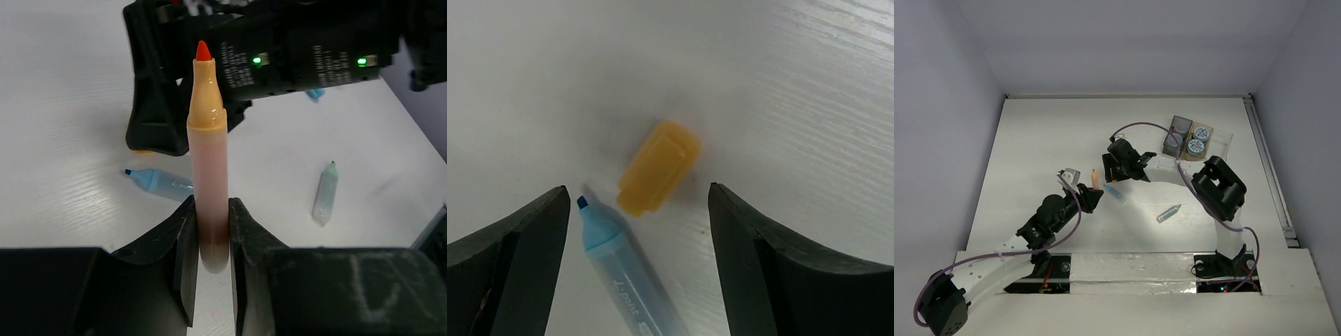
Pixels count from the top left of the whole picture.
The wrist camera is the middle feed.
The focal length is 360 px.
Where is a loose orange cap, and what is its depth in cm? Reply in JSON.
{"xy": [658, 166], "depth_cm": 16.3}
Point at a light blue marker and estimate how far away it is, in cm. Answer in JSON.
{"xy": [628, 270], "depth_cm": 18.3}
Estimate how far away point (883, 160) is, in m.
0.15
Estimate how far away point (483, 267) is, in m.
0.07
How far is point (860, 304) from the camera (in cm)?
4.7
